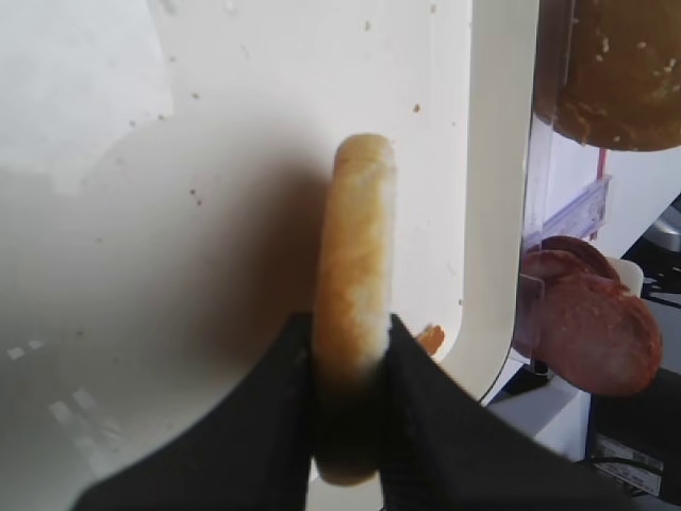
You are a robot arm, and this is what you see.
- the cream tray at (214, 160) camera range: 0.14 meters
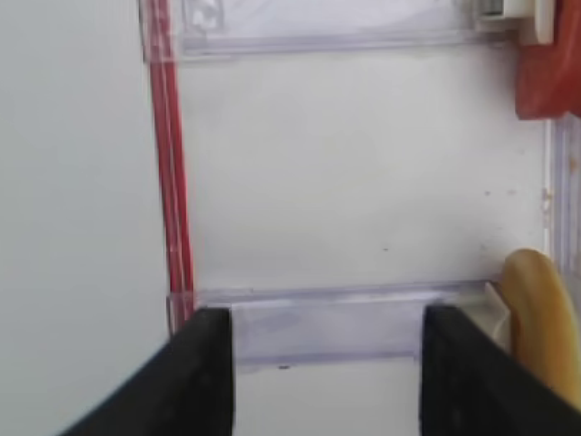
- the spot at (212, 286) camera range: 0.31 meters
